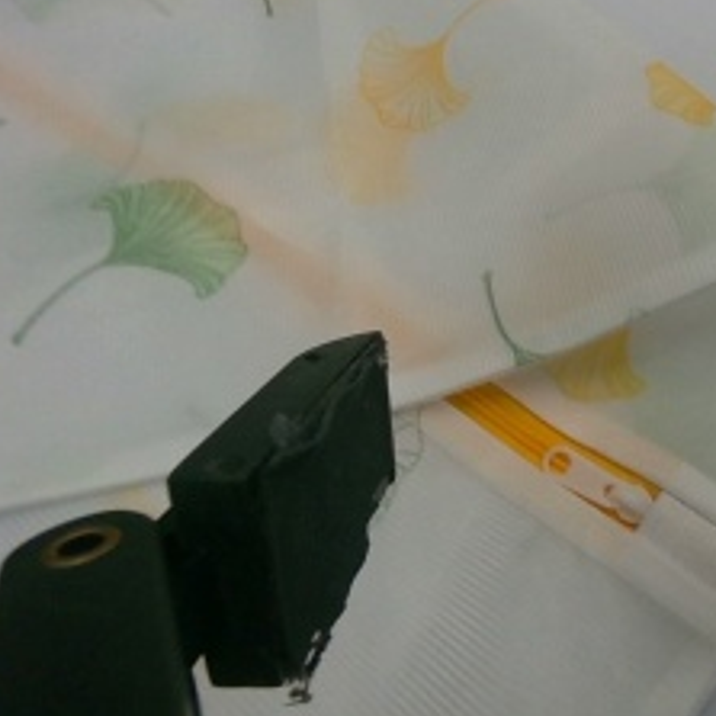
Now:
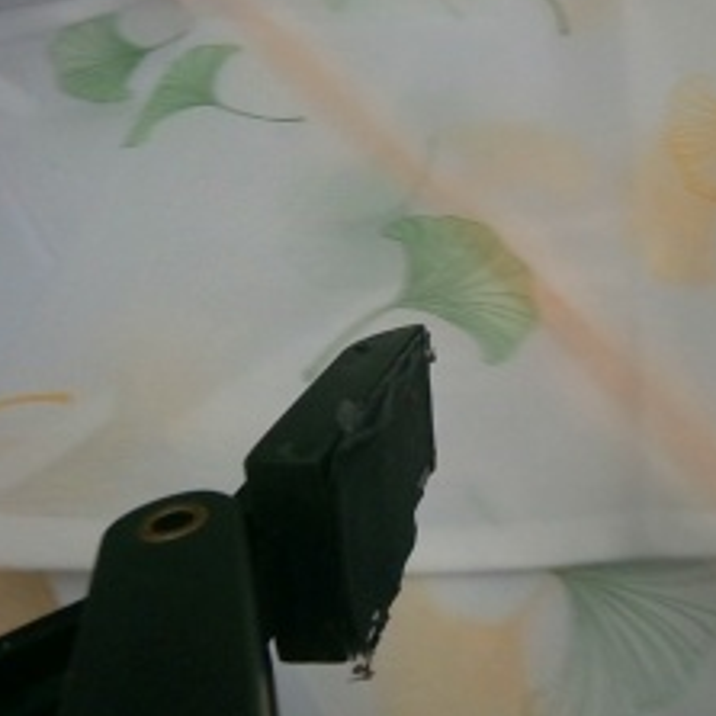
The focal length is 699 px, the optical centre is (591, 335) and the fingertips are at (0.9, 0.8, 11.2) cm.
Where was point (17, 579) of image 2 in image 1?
out of view
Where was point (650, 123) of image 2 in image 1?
[345, 76]
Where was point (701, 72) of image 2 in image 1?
[391, 27]
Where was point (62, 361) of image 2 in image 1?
out of view
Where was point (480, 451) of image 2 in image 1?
[189, 370]
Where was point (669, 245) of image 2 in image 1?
[363, 171]
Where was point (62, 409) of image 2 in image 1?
out of view
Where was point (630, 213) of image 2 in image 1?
[330, 151]
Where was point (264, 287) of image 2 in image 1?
out of view
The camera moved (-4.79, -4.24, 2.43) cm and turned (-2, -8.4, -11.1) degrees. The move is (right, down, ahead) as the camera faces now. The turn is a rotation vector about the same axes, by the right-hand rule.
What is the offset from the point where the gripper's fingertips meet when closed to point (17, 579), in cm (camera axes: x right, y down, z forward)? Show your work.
In image 1: out of view, so can't triangulate
Depth: about 15.5 cm
Right of the camera: about -12.9 cm
Down from the camera: about 5.5 cm
From the fingertips = (right, down, depth) - fingertips = (-12.9, 5.5, 15.5) - (0.9, 0.8, 11.2) = (-13.8, 4.7, 4.3) cm
Between the fingers? no
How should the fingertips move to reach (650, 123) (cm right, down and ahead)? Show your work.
In image 1: (345, 76)
Lens distortion: small
Without the rotation = (345, 76) rotated by (2, 8.4, 11.1) degrees = (507, 25)
Parallax in x = 507 - 650 = -143 px
Pixels from centre = 507 - 591 = -84 px
Depth = (focal length * move right - pixels from centre * move ahead) / parallax = (699 * (-4.79) - (-84) * 2.43) / (-143) = (-3348.21 - (-204.12)) / (-143) = -3144.09 / (-143) = 22.0 cm
Right of the camera = (x - centre x) * depth / focal length = (650 - 591) * 22.0 / 699 = 1.9 cm
Down from the camera = (y - centre y) * depth / focal length = (123 - 335) * 22.0 / 699 = -6.7 cm
From the fingertips = (right, down, depth) - fingertips = (1.9, -6.7, 22.0) - (0.9, 0.8, 11.2) = (1.0, -7.5, 10.8) cm
Between the fingers? no
